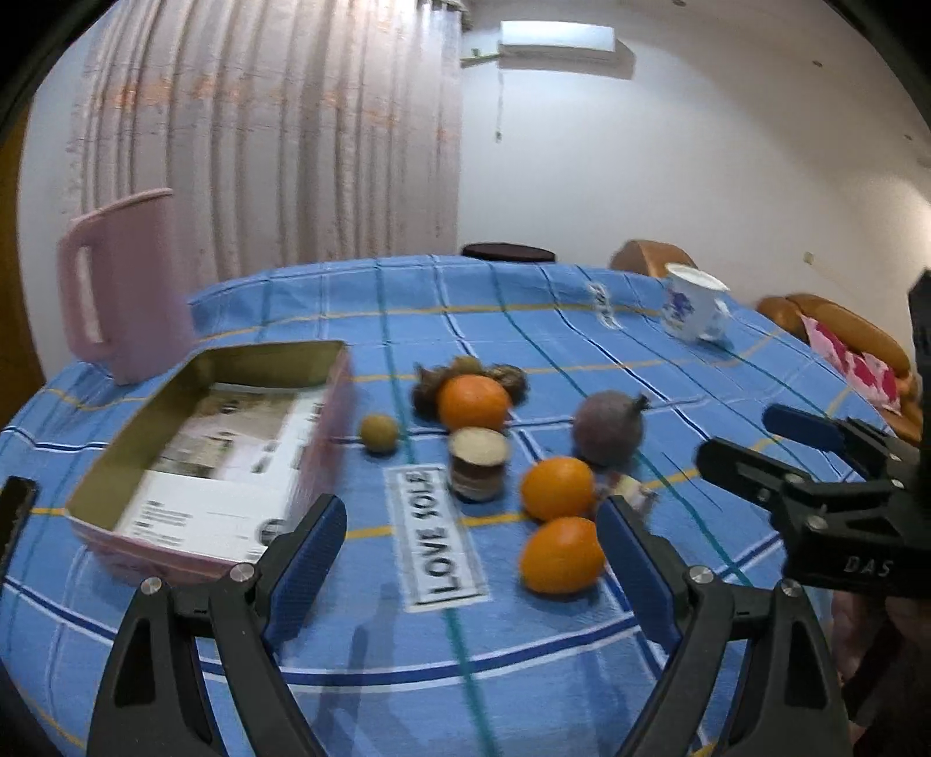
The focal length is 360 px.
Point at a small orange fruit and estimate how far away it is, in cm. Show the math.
Position in the image: (557, 487)
Endpoints: (521, 493), (595, 482)
Size in the image = sqrt((595 - 521)^2 + (493 - 482)^2) = 75 px
Actual size: about 3.8 cm
Depth = focal length * actual size / size in the image = 360 * 3.8 / 75 = 18.2 cm
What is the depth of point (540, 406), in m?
0.28
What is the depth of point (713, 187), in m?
1.80
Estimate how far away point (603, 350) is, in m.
0.38
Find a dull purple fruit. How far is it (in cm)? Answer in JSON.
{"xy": [609, 418], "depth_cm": 20.5}
